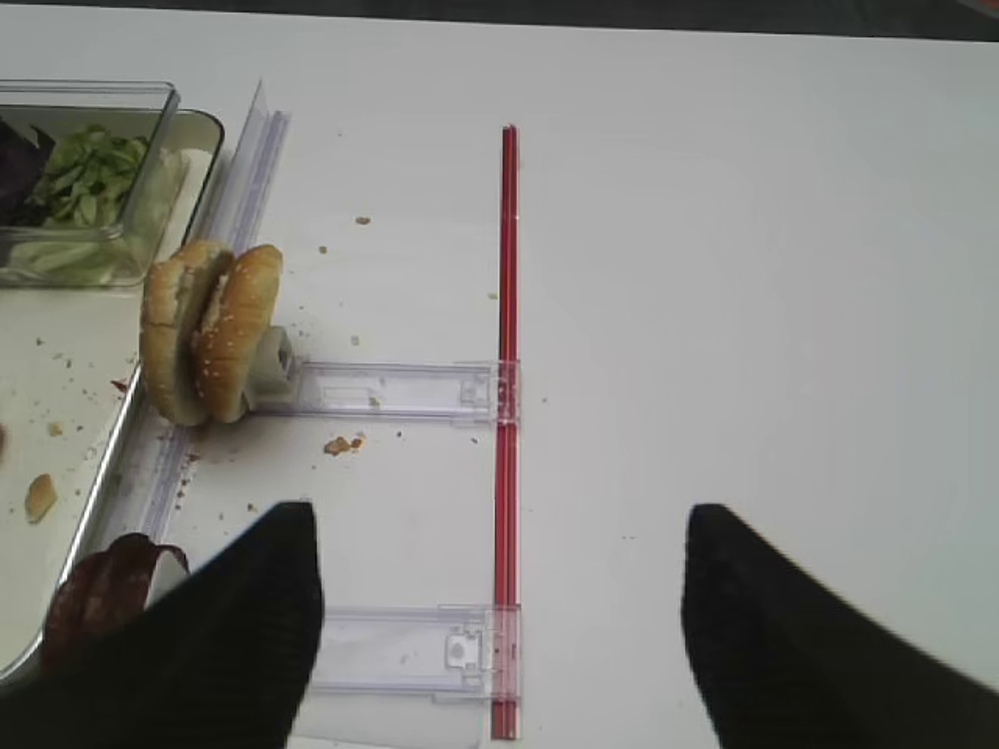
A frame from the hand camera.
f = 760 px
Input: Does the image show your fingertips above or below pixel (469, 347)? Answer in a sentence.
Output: In the image, the fingertips are below pixel (469, 347).
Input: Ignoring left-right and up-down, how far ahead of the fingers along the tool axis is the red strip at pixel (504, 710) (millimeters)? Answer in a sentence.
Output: Moving straight along its axis, the tool tip reaches the level of the red strip at pixel (504, 710) after 137 millimeters.
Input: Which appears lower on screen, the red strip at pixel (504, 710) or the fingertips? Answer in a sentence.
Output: In the photo, the red strip at pixel (504, 710) appears lower than the fingertips.
